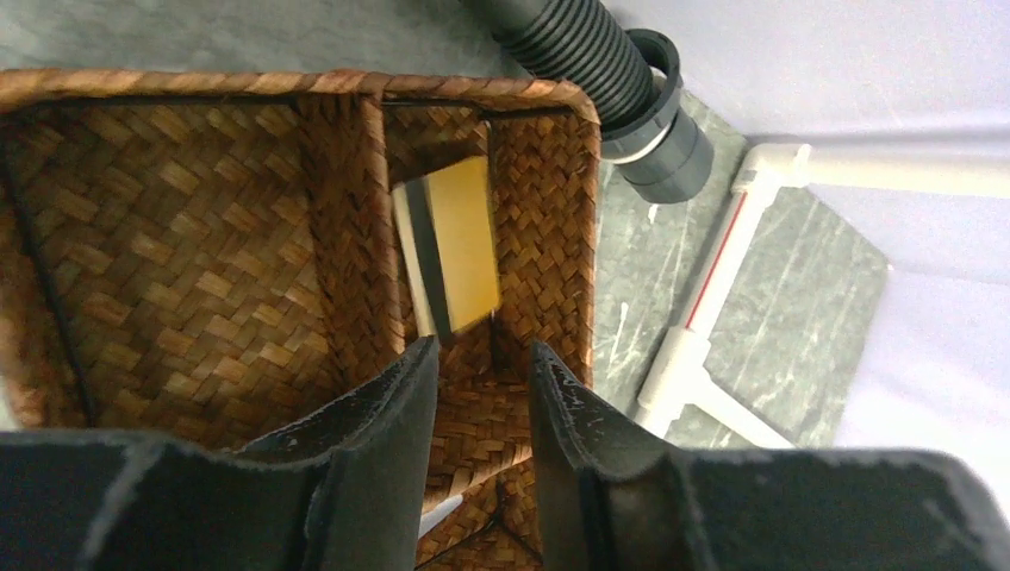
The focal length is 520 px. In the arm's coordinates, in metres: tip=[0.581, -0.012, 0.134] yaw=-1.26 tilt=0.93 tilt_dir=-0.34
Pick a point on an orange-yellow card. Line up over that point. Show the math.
Orange-yellow card: pixel (459, 244)
Spot straight below the gripper: (336, 289)
Gap right in the picture ≈ 0.058 m
Gap up in the picture ≈ 0.018 m
Picture right, in the arm's axes = (cos(yaw), sin(yaw)) = (cos(-1.26), sin(-1.26)) = (0.306, -0.952)
Picture up, in the arm's axes = (-sin(yaw), cos(yaw)) = (0.952, 0.306)
Move = gap right × picture right + gap up × picture up = 0.058 × (0.306, -0.952) + 0.018 × (0.952, 0.306) = (0.035, -0.050) m
New position = tip + move = (0.581, -0.012) + (0.035, -0.050) = (0.616, -0.062) m
Distance to move = √(0.035² + (-0.050)²) = 0.061 m
Lined up to begin with (within 0.02 m)? 0.061 ≥ 0.02, so no
